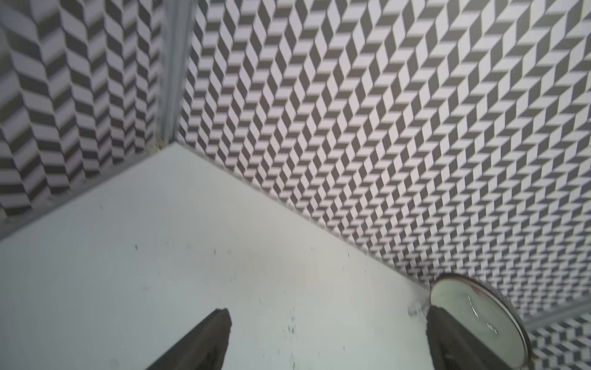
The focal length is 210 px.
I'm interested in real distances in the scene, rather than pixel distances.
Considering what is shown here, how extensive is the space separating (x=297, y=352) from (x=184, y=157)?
435 millimetres

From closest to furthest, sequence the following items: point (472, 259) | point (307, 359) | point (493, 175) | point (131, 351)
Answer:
point (131, 351)
point (307, 359)
point (493, 175)
point (472, 259)

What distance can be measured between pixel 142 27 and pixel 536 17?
1.990ft

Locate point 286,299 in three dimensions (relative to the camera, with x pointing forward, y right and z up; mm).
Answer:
(385, -32, -191)

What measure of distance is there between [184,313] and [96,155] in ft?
1.007

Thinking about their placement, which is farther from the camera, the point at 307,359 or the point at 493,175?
the point at 493,175

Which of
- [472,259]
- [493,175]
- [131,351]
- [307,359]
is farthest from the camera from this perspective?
[472,259]

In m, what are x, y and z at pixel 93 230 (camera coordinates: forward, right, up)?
(0.302, -0.308, -0.056)

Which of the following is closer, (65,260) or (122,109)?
(65,260)

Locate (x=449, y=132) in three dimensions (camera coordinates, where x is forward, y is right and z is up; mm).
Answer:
(403, 285, 105)

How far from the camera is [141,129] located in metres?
0.437

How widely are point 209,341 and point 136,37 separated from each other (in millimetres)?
446

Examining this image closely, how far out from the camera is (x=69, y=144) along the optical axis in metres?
0.319

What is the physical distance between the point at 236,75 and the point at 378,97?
279 millimetres

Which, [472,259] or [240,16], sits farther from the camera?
[472,259]

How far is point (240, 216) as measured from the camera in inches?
17.80

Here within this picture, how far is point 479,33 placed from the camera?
1.069ft

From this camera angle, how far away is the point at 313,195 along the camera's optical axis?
0.536 metres

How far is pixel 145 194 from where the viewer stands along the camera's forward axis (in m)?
0.373

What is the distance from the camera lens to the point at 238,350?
0.295 meters

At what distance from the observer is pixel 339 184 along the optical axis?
50.6 centimetres

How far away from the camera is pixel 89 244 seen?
289 mm

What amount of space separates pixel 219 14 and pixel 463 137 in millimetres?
501
